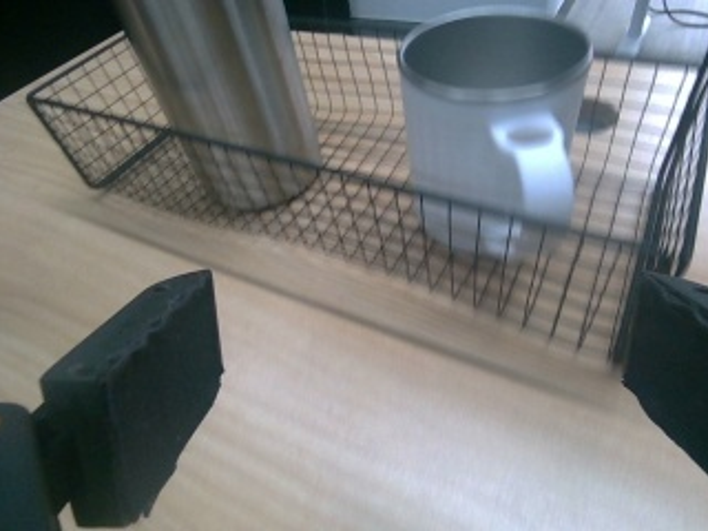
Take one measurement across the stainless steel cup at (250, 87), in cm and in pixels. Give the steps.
Real span ≈ 8.1 cm
Opposite edges: (164, 111), (299, 75)
Span in the image = sqrt((299 - 164)^2 + (111 - 75)^2) = 140 px
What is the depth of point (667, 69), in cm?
37.5
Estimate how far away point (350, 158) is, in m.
0.350
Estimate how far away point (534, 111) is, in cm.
19.5
